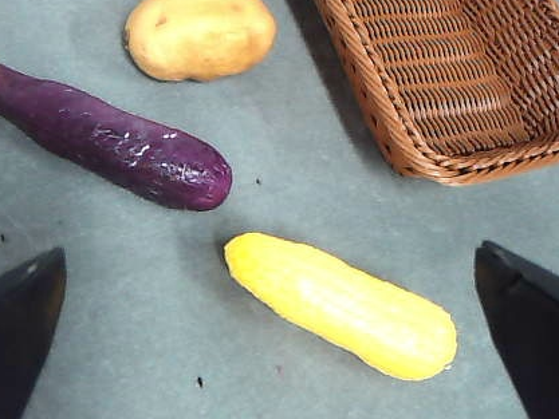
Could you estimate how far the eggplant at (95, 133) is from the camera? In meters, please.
0.323 metres
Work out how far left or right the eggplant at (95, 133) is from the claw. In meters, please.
Left 0.094 metres
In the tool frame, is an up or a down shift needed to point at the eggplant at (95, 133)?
Down
